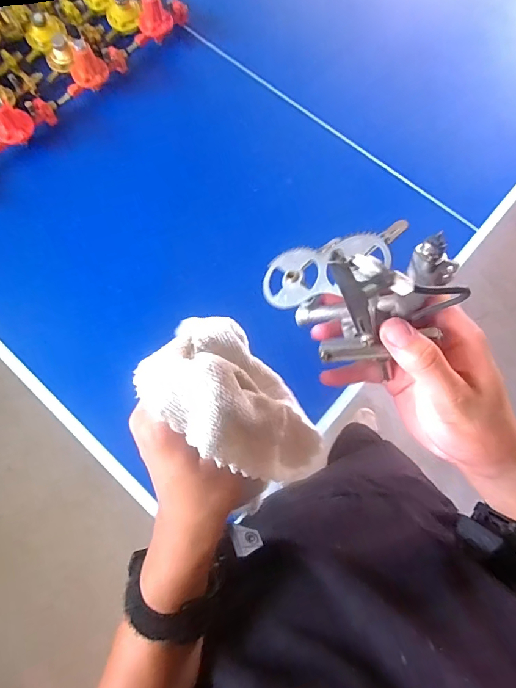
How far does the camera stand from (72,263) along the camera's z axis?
36.79 inches

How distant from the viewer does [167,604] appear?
0.269m

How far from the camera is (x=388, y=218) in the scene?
2.831ft

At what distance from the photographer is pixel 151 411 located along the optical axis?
242mm

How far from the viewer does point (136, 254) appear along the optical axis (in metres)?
1.015

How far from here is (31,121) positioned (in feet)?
2.496

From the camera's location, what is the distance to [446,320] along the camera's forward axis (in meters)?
0.252

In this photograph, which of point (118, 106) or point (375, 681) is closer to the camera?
point (375, 681)

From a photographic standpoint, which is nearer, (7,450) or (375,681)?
(375,681)

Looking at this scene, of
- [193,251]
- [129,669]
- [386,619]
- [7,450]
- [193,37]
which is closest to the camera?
[386,619]

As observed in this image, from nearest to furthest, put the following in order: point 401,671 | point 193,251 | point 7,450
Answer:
1. point 401,671
2. point 193,251
3. point 7,450

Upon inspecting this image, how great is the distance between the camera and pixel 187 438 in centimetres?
24.3

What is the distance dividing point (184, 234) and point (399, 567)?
93.4cm

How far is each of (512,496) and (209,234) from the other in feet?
3.005

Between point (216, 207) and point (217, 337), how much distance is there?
0.837m

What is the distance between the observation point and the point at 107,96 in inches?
33.16

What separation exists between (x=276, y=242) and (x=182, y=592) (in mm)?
870

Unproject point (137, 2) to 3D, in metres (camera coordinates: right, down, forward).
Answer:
(-0.257, -0.725, 0.828)

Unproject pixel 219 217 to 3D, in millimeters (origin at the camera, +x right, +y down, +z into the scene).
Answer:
(-100, -330, 1025)

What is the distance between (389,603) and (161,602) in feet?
0.484

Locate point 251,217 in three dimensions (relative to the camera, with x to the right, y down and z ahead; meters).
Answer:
(-0.017, -0.325, 1.013)

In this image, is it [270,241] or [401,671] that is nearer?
[401,671]

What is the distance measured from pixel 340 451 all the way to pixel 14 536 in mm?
1231
